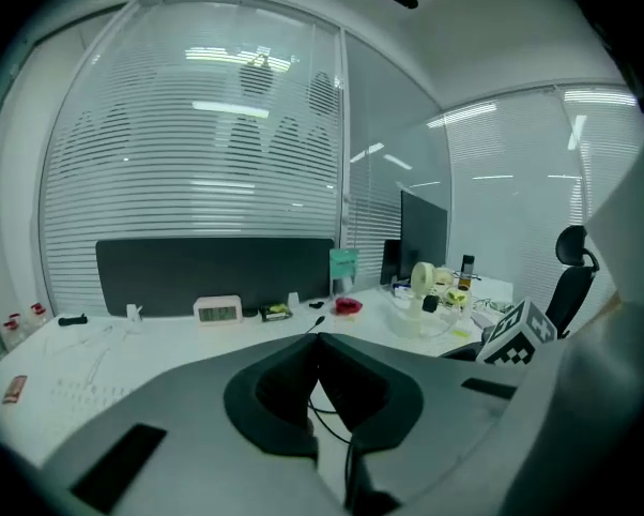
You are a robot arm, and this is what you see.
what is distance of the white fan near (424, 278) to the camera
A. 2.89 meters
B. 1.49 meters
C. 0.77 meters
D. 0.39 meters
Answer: D
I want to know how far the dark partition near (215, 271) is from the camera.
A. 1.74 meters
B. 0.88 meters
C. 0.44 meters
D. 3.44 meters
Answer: C
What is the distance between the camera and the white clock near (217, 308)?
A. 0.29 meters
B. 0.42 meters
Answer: B
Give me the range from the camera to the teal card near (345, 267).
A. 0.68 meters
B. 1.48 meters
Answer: A
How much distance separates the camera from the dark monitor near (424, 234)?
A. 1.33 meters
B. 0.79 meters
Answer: B
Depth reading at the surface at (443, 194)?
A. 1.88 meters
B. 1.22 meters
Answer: B
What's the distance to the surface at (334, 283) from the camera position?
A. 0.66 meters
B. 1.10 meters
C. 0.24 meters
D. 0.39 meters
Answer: A
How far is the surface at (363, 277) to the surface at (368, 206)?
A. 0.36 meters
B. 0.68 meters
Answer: A
